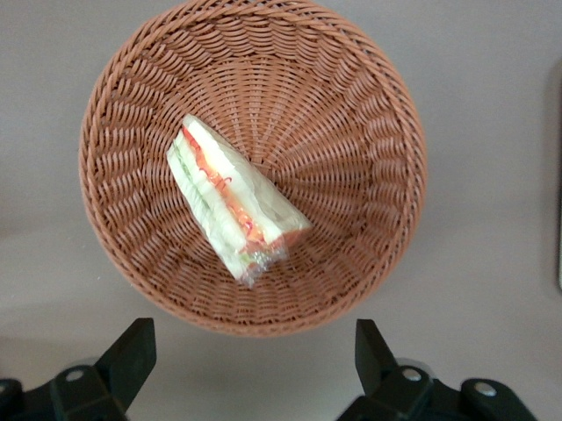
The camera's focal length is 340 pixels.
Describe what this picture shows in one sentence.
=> A plastic-wrapped sandwich lies in a round woven basket on a pale grey surface, with two black gripper fingers at the bottom of the view.
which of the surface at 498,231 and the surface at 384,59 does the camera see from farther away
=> the surface at 498,231
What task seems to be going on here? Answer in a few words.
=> Picking or placing a wrapped sandwich
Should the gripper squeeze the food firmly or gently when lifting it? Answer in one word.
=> Gently
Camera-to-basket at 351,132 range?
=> ~312 mm
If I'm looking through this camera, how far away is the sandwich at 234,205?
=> ~239 mm
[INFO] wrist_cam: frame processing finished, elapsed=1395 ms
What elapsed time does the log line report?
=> The log line reports an elapsed time of 1395 ms.
